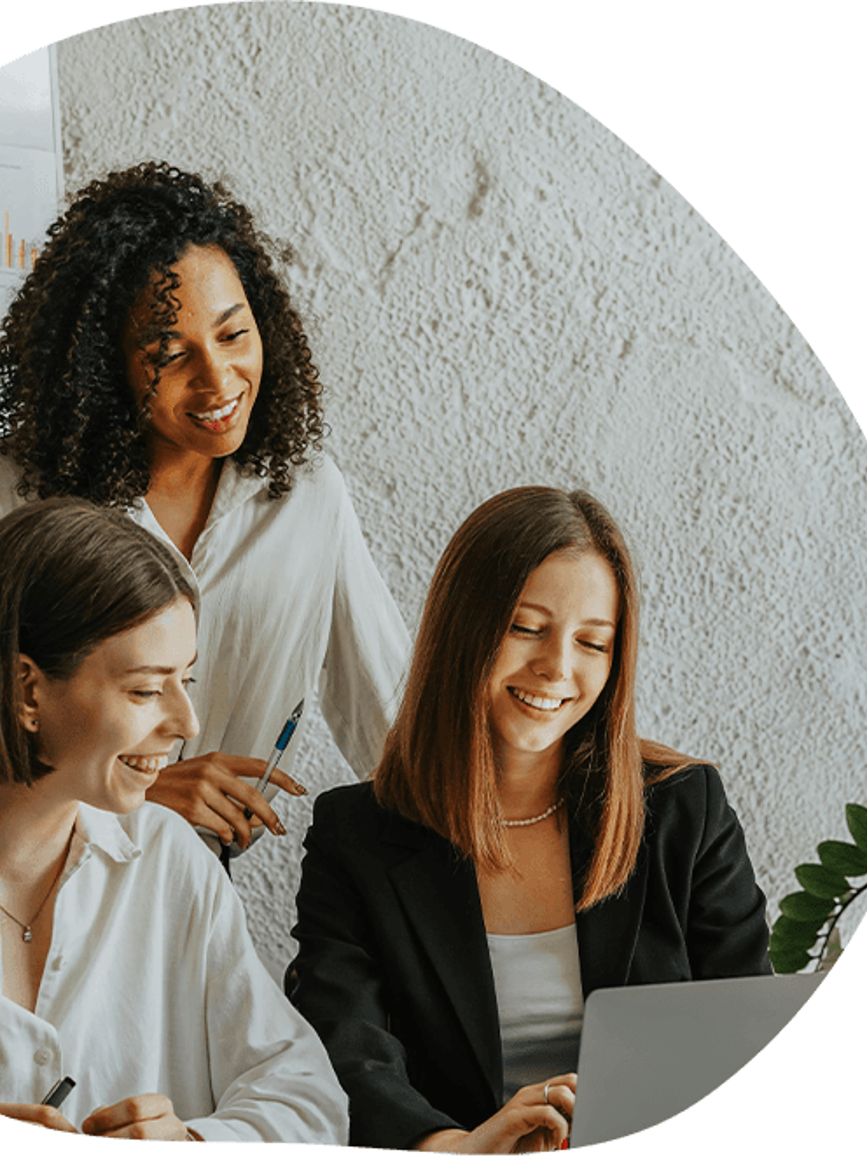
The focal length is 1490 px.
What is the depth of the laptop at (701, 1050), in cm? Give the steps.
Endpoints: (587, 1000), (824, 980)
Actual span ~ 29.1 cm
Span in pixels = sqrt((824 - 587)**2 + (1000 - 980)**2) = 238 px
Distance = focal length * actual span / span in pixels = 1490 * 29.1 / 238 = 182.2 cm
